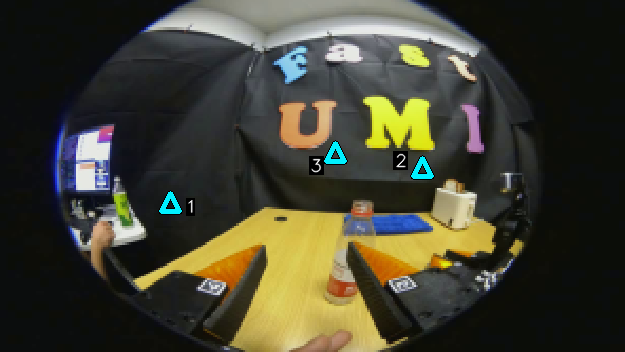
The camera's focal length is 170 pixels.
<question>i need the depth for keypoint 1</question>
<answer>0.492 metres</answer>
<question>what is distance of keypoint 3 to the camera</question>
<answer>0.727 metres</answer>
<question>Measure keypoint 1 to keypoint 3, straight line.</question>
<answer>0.797 metres</answer>
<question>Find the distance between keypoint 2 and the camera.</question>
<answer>0.625 metres</answer>
